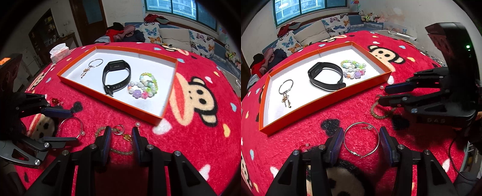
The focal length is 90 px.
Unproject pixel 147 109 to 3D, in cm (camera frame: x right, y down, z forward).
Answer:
(4.7, 0.9, 15.6)

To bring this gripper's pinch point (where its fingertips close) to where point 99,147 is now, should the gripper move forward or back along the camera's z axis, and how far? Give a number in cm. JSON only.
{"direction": "back", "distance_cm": 4.9}

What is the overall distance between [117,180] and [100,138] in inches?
2.67

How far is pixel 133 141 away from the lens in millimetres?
102

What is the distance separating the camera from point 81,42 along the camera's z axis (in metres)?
2.01

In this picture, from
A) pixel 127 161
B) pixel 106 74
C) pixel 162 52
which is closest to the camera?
pixel 127 161

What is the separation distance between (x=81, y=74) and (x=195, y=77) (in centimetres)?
32.7

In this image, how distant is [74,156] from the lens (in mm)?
67

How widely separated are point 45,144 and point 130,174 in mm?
116

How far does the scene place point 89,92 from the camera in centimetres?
17.7

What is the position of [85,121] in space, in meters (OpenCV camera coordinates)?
(-0.065, 0.032, 0.158)

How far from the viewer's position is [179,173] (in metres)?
0.04

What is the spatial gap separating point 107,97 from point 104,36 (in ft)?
4.88

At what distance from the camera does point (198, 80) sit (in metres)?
0.18

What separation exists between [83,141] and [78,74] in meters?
0.20

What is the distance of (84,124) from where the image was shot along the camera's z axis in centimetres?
15.4

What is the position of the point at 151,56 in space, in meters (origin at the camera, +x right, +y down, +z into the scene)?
(0.090, -0.139, 0.233)

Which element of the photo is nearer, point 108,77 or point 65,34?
point 108,77

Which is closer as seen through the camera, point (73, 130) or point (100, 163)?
point (100, 163)

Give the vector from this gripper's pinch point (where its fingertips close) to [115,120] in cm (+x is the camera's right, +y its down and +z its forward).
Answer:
(-0.9, -1.0, 2.4)

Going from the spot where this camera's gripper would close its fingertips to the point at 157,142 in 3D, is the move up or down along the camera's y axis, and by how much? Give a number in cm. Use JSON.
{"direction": "down", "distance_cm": 2.0}

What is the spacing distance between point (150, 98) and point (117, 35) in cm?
143.5

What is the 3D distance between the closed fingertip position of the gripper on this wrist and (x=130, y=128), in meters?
0.02

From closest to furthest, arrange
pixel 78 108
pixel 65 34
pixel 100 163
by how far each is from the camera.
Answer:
pixel 100 163 < pixel 78 108 < pixel 65 34

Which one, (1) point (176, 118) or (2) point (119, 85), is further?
(2) point (119, 85)

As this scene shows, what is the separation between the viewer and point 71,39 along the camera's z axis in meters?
1.89

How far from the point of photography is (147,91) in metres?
0.17
